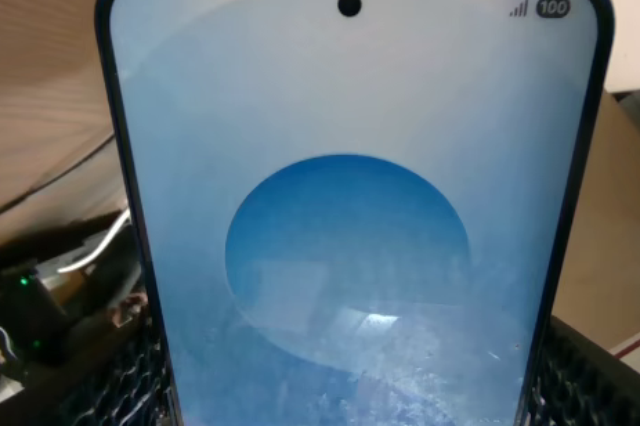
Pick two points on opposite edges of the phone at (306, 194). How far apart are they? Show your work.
True size ≈ 7.6 cm
Endpoints: (128, 195), (576, 193)
Apparent size = √((576 - 128)² + (195 - 193)²) = 448 px
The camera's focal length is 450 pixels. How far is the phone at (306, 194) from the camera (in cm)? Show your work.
Distance = focal length · true size / apparent size = 450 · 7.6 / 448 = 7.6 cm
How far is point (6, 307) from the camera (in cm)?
43.3
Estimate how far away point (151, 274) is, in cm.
8.3
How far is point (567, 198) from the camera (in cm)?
7.5
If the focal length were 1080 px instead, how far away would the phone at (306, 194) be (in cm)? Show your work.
Distance = focal length · true size / apparent size = 1080 · 7.6 / 448 = 18.3 cm
